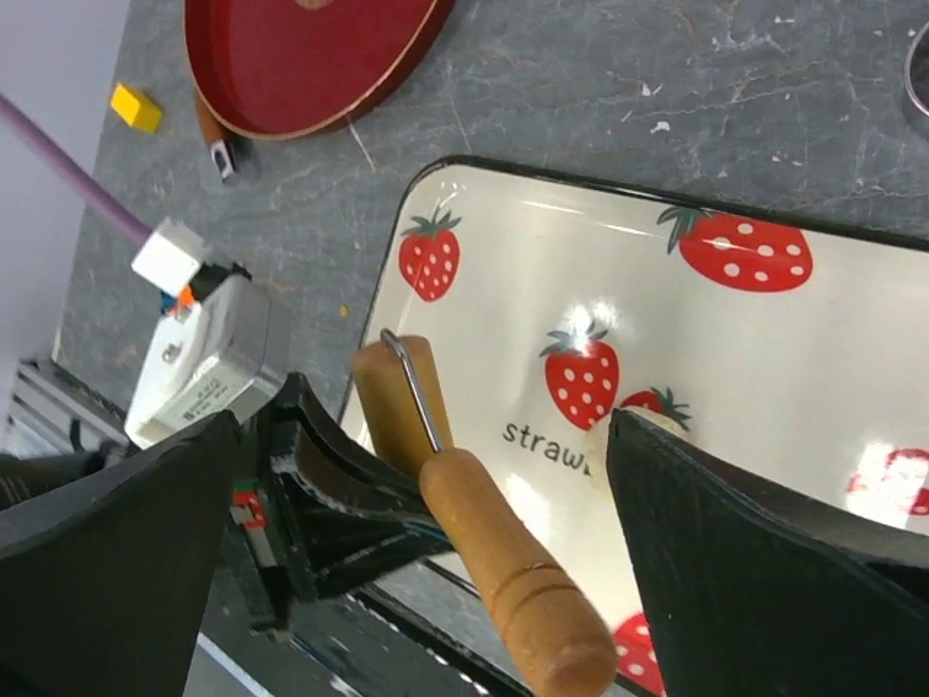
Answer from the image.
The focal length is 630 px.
If you compare the roller at column 563, row 667 and the tray at column 838, row 344, the one nearest the gripper jaws is the roller.
